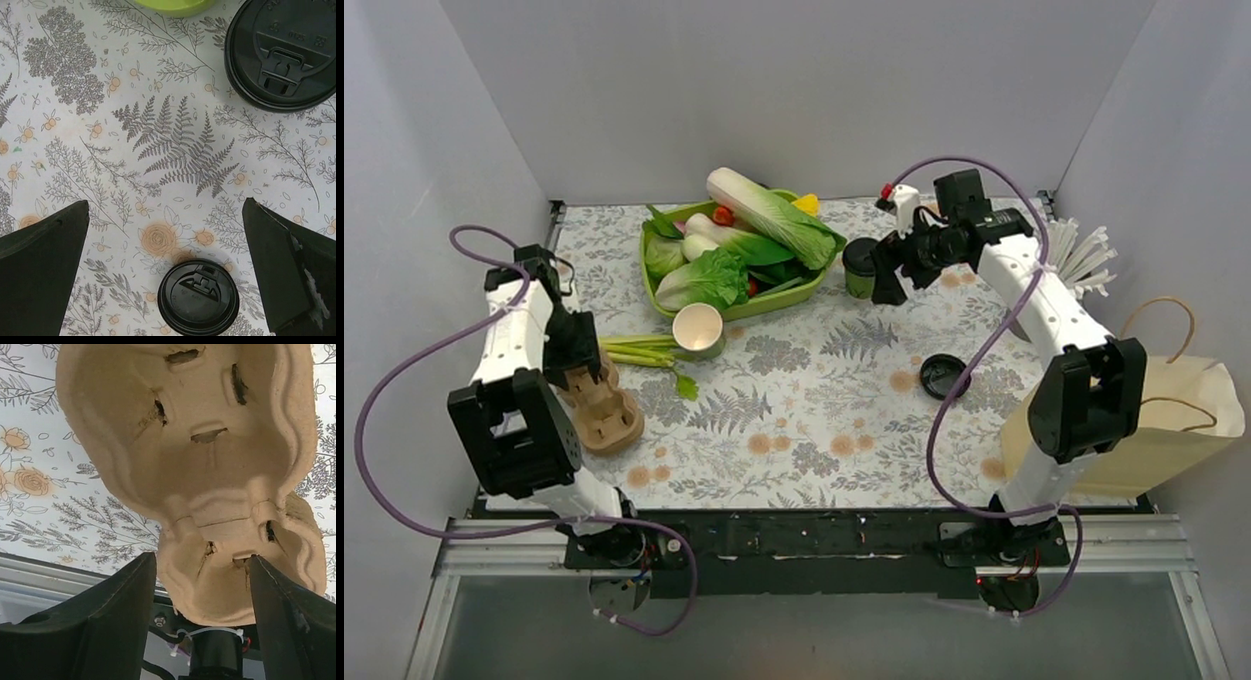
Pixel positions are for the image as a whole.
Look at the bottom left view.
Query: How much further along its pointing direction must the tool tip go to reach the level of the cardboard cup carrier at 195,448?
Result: 6.9 cm
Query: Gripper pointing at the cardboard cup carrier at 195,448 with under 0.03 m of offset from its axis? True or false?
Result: true
